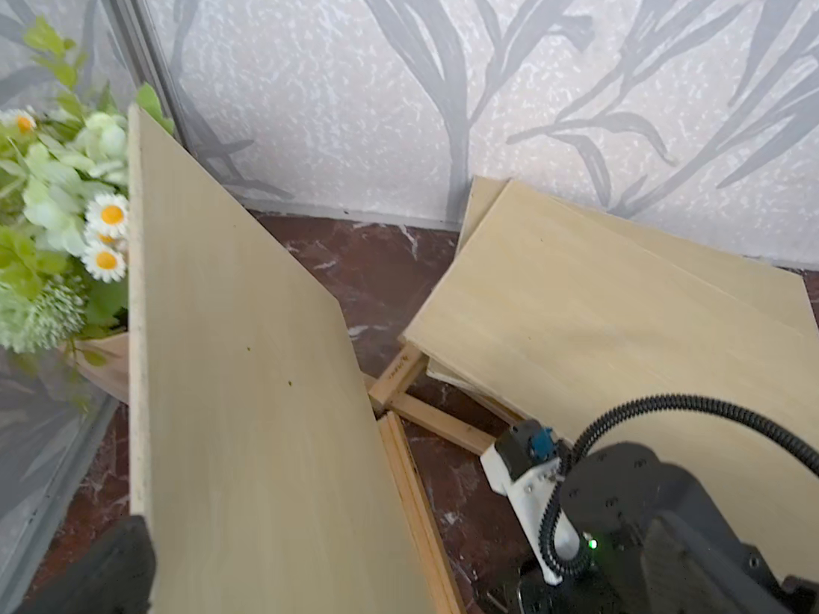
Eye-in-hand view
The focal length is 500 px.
Approach-axis distance from fingertips to the flower box at pixel (47, 245), please. In centimetres, please. Spell it out. Answer: twenty-one centimetres
On which side, left or right, of the fingers is the flower box at pixel (47, 245)? Answer: left
